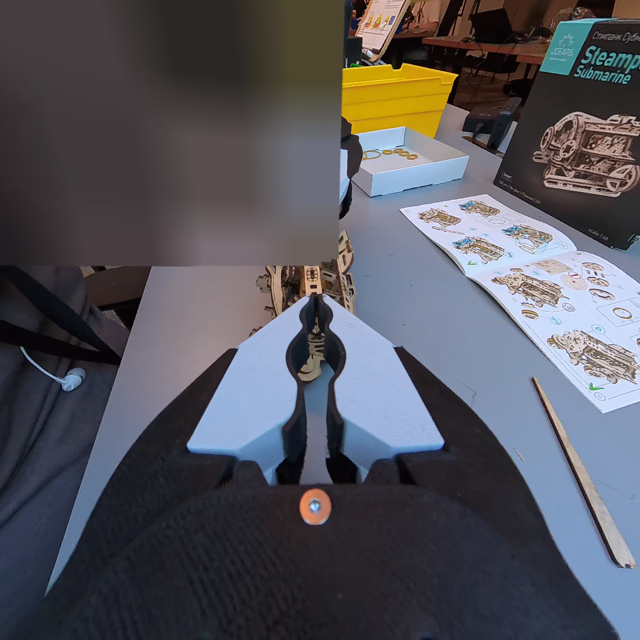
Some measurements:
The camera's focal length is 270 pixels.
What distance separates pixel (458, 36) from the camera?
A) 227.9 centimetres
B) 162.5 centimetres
A
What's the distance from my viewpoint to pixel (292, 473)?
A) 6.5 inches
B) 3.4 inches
A
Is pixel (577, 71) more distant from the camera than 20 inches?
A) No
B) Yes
A
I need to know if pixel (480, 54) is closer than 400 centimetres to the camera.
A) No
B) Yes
B
